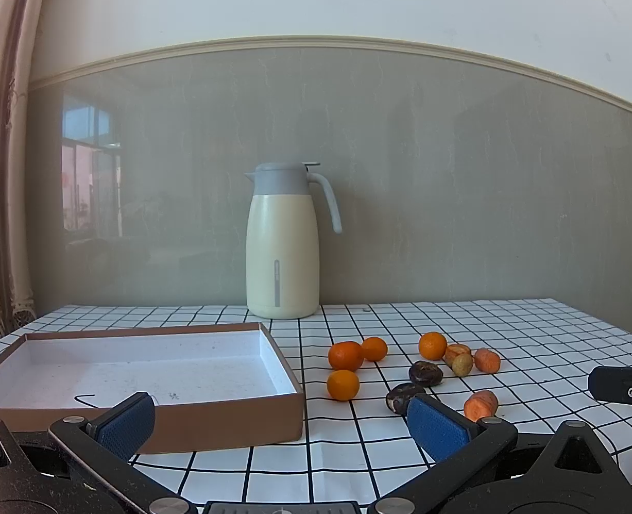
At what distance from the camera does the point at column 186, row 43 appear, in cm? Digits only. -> 72.8
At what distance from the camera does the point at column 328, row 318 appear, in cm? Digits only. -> 68.6
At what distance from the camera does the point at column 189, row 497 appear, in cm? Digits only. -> 22.2
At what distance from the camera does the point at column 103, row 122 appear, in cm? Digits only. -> 72.9
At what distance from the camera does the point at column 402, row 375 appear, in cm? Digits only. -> 44.4
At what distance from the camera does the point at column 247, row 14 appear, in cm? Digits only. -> 73.8
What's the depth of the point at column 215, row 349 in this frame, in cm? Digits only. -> 47.9
